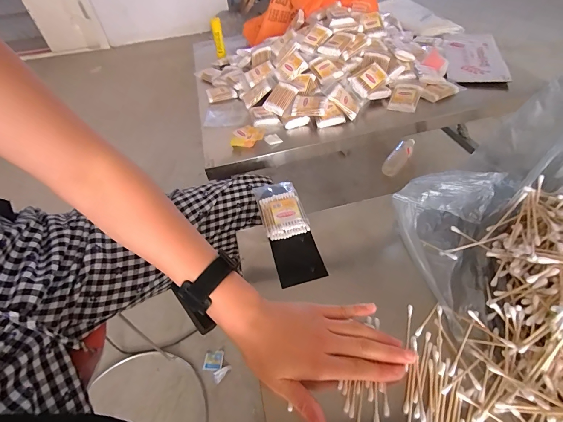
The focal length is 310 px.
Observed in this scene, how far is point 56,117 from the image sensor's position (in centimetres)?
24.8

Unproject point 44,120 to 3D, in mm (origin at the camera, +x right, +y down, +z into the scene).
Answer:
(-184, -71, 240)

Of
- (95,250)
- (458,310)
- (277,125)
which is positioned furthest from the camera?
(277,125)

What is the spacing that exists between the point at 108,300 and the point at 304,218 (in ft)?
0.929

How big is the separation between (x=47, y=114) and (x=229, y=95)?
23.13 inches

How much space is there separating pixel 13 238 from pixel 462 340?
1.580ft

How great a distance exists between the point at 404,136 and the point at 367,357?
1.166 m

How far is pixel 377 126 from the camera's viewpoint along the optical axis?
0.700 meters

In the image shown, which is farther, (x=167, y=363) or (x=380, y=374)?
(x=167, y=363)

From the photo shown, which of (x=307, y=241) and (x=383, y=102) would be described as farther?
(x=383, y=102)

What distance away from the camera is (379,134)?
1.298 metres

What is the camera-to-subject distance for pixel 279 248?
42.4cm

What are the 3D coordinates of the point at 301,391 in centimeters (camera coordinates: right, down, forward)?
(1.9, 16.5, 28.2)

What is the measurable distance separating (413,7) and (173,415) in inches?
58.84

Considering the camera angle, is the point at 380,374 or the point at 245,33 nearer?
the point at 380,374

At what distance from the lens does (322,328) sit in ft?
1.011

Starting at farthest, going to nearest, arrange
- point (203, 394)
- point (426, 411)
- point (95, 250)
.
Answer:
point (203, 394)
point (95, 250)
point (426, 411)

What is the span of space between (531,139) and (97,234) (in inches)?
23.19

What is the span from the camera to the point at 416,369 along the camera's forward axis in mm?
296

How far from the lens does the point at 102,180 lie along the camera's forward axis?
0.282m

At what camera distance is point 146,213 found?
301mm

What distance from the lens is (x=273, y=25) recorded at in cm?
100.9

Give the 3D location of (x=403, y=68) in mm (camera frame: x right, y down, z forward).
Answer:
(279, -326, 708)
